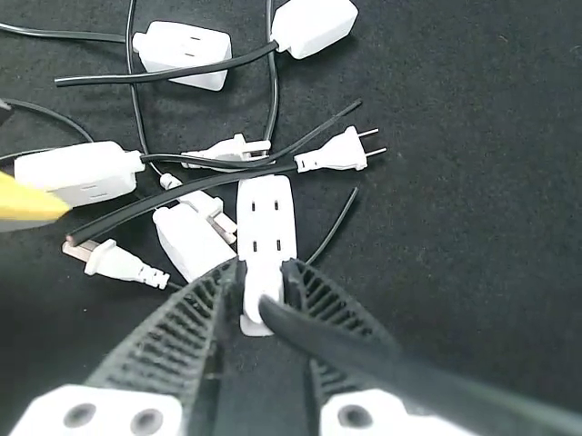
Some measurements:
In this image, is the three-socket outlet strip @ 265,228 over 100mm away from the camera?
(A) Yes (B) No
(A)
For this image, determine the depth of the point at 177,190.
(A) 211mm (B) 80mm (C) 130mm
(A)
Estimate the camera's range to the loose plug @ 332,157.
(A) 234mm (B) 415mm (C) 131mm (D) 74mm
(A)
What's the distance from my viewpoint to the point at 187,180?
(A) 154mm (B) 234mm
(B)
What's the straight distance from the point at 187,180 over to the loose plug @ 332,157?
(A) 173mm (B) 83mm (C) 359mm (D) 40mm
(B)
